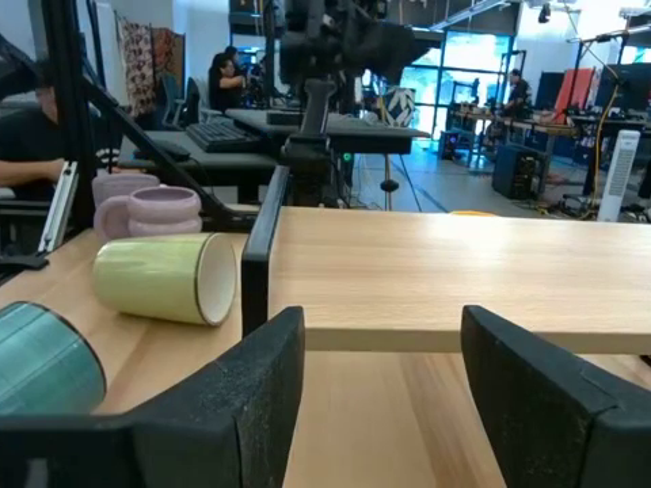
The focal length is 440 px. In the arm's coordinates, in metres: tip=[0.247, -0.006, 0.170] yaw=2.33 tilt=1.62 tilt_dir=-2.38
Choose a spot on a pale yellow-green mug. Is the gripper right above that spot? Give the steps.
Pale yellow-green mug: pixel (164, 275)
Going straight down, the gripper lands at: (369, 483)
Offset right in the picture: about -0.178 m
Offset up in the picture: about 0.293 m
Picture right, in the arm's axes = (cos(yaw), sin(yaw)) = (cos(2.33), sin(2.33)) = (-0.688, 0.725)
Picture up, in the arm's axes = (-sin(yaw), cos(yaw)) = (-0.725, -0.688)
Move = offset right * picture right + offset up * picture up = -0.178 * (-0.688, 0.725) + 0.293 * (-0.725, -0.688) = (-0.090, -0.331) m
New position = tip + move = (0.247, -0.006) + (-0.090, -0.331) = (0.157, -0.337) m
Distance to move = sqrt((-0.090)^2 + (-0.331)^2) = 0.343 m
Lined up (within 0.02 m)? 0.343 >= 0.02, so no
